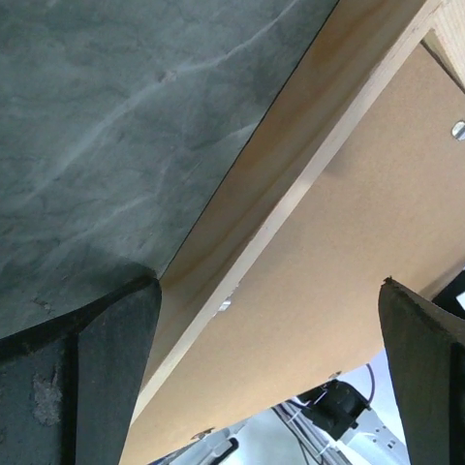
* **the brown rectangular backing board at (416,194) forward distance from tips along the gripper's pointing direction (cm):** 8.2
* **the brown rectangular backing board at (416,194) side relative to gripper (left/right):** right
